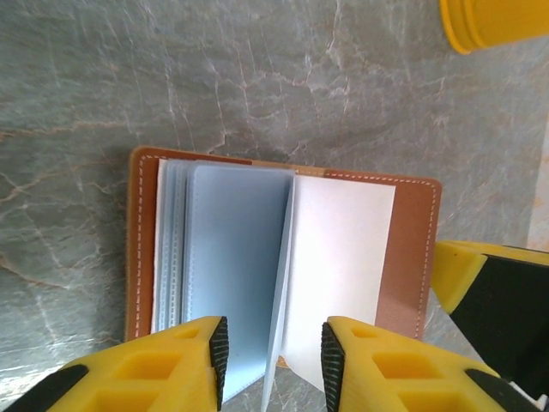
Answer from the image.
What's the camera's distance to the spot at pixel column 71, row 87?

The distance between the camera and the spot at pixel column 71, row 87 comes out to 10.7 centimeters.

What's the camera's distance to the spot at pixel column 72, row 289?

Along the camera's viewing axis, the spot at pixel column 72, row 289 is 11.5 centimeters out.

What's the range from the camera to the spot at pixel column 18, row 168?

The spot at pixel column 18, row 168 appears at a camera distance of 10.1 centimeters.

Is the spot at pixel column 232, row 180 further back in the scene than the spot at pixel column 529, row 83?

No

Find out if the spot at pixel column 196, row 13 is farther than 30 centimeters from the camera

No

Depth estimate for the spot at pixel column 304, row 28, please.

The camera sees the spot at pixel column 304, row 28 at a depth of 16.7 centimeters.

what is distance between the spot at pixel column 196, row 13 and the spot at pixel column 529, row 83

The real-world distance between the spot at pixel column 196, row 13 and the spot at pixel column 529, row 83 is approximately 46.4 centimeters.

Any idea how far the spot at pixel column 18, row 168 is from the spot at pixel column 71, row 87?

The straight-line distance between the spot at pixel column 18, row 168 and the spot at pixel column 71, row 87 is 3.0 centimeters.

